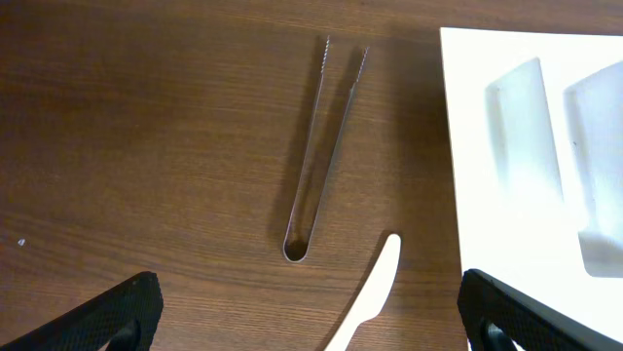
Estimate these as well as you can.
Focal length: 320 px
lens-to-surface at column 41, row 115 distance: 0.308 metres
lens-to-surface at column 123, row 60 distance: 0.327 metres
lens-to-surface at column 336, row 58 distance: 0.335 metres
